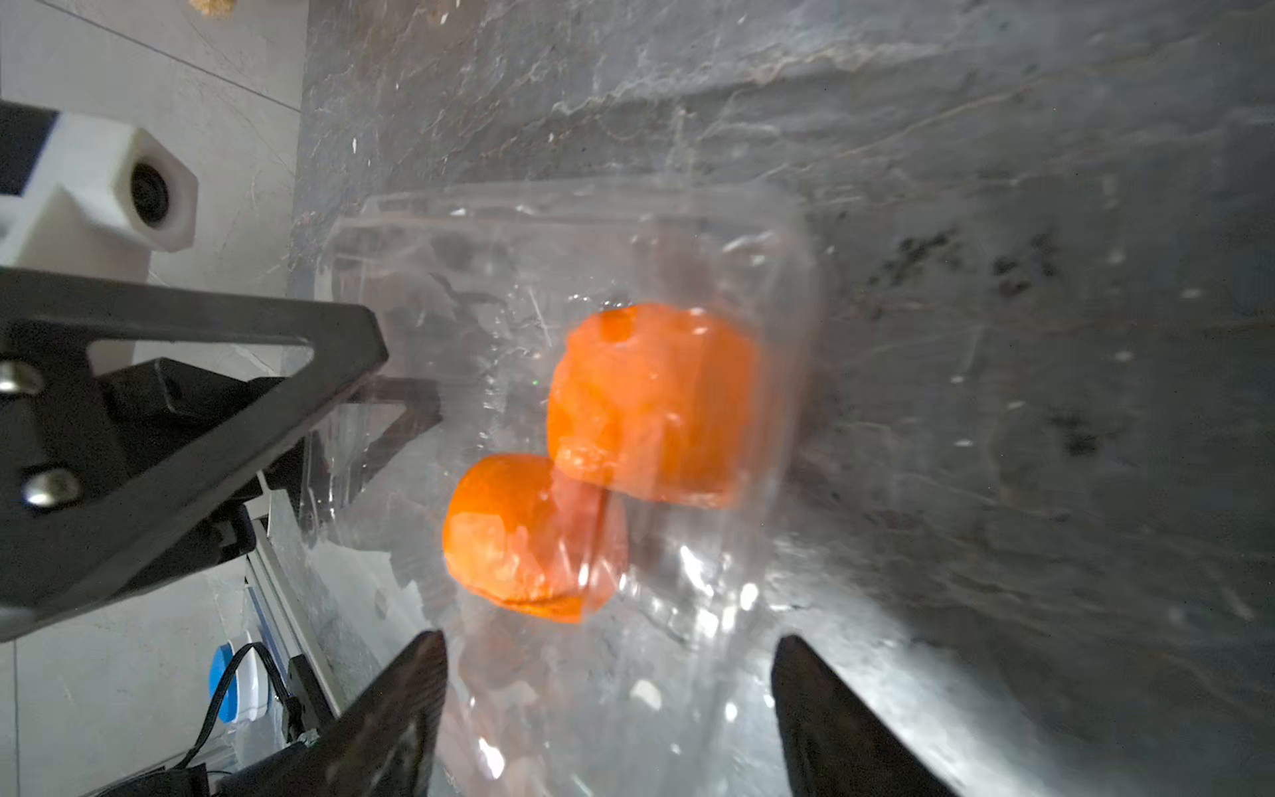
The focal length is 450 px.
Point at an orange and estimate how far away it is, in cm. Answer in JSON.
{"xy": [533, 527], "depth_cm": 12.4}
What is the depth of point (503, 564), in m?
0.124
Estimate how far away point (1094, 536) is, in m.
0.086
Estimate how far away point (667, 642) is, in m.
0.142
